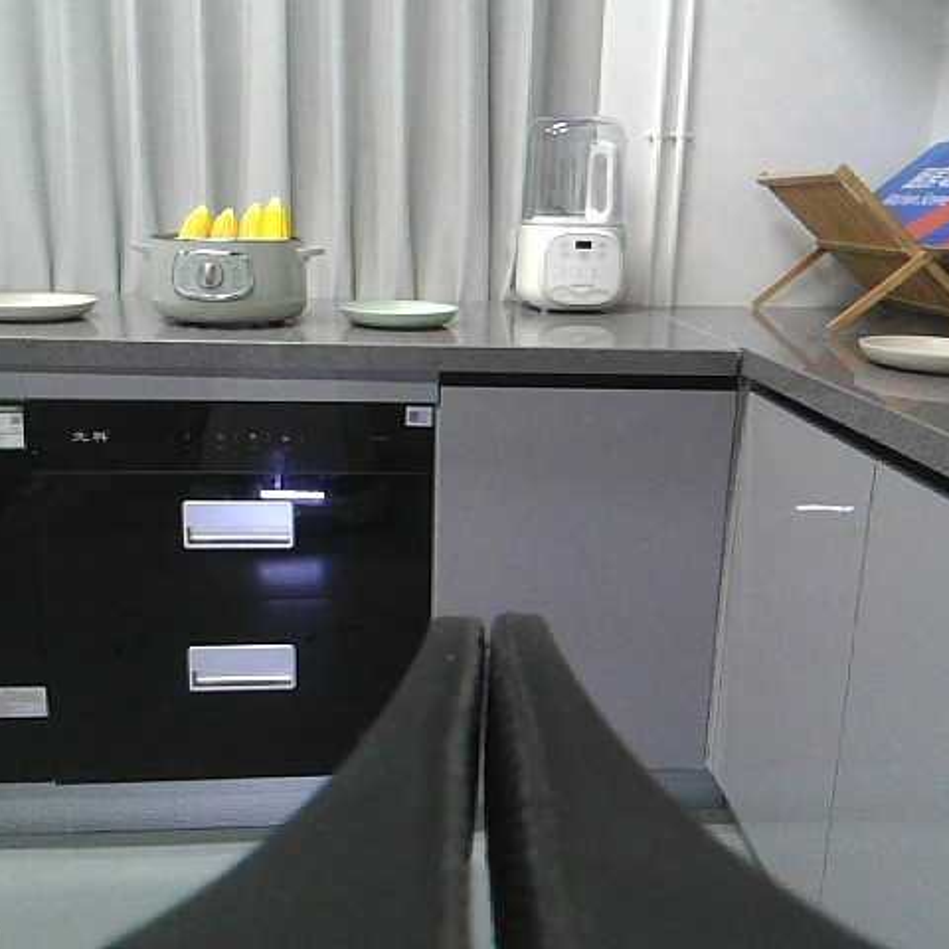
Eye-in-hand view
<question>how long is the thing, the pot</question>
<answer>0.8 feet.</answer>
<question>will need to grip the pot, how wide is it</question>
<answer>0.4 feet.</answer>
<question>How far does the white blender extend at its longest?</question>
<answer>1.2 feet.</answer>
